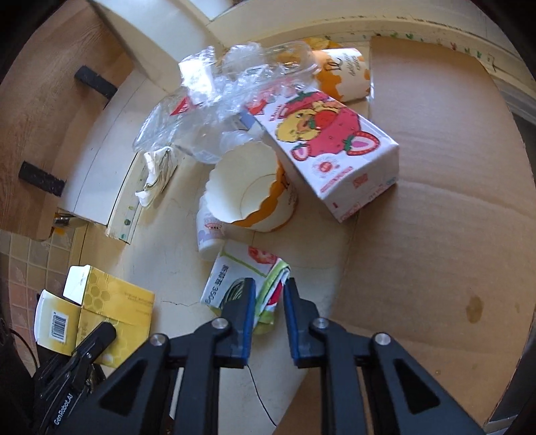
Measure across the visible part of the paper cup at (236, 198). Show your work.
Real span ≈ 5.2 cm
Edge pixels: (211, 213), (284, 172)
Apparent span = sqrt((284 - 211)^2 + (213 - 172)^2) = 84 px
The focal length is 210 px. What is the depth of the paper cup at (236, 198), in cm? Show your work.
Distance from the camera = focal length * real span / apparent span = 210 * 5.2 / 84 = 13.0 cm
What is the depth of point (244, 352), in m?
0.07
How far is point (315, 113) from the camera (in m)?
0.11
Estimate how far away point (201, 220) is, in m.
0.16
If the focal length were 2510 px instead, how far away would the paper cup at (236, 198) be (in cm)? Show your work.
Distance from the camera = focal length * real span / apparent span = 2510 * 5.2 / 84 = 155.4 cm
